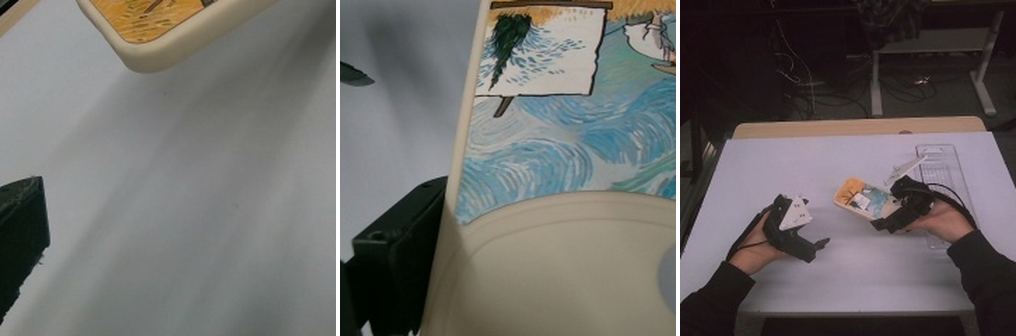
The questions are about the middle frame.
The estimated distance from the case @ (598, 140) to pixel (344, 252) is nineteen centimetres.
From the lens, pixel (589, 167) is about seven centimetres away.
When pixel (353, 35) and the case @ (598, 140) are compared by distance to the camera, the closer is the case @ (598, 140).
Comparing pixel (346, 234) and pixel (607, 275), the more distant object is pixel (346, 234).
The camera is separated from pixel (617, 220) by six centimetres.
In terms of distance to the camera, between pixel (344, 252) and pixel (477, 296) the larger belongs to pixel (344, 252).
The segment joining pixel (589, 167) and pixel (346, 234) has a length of nineteen centimetres.
